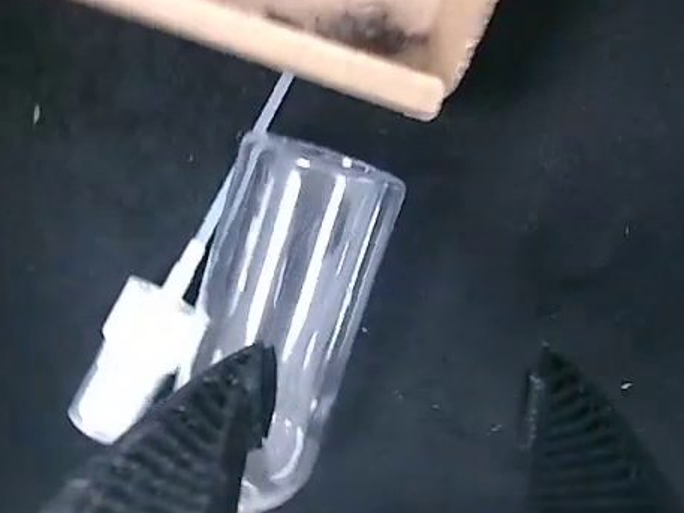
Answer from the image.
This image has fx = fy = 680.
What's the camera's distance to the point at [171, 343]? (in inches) The camera is 7.4 inches from the point at [171, 343].
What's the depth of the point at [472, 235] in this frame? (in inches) About 7.7 inches from the camera.
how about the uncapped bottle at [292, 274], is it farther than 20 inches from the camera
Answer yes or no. no
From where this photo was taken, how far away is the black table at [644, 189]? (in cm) The black table at [644, 189] sits about 19.2 centimeters away.
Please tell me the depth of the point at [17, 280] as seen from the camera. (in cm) Roughly 19.5 centimeters from the viewpoint.
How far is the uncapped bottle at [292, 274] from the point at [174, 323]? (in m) About 0.035 meters, straight-line.
